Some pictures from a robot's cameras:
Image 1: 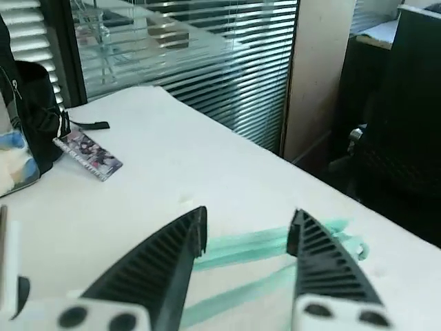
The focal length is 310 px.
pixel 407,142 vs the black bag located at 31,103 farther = pixel 407,142
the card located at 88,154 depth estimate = 19.4 inches
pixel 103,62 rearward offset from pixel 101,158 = 7.4 inches
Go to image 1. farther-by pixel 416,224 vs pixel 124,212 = 13.6 inches
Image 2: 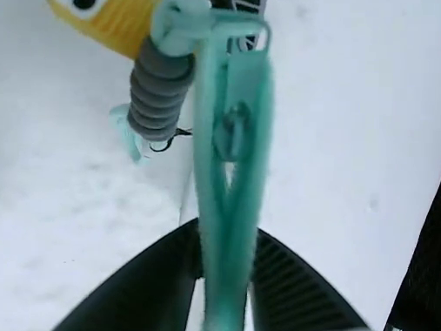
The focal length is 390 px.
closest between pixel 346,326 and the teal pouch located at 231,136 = pixel 346,326
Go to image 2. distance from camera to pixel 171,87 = 5.2 inches
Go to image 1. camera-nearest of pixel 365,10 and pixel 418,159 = pixel 418,159
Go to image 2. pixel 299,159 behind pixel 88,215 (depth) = 3.4 inches
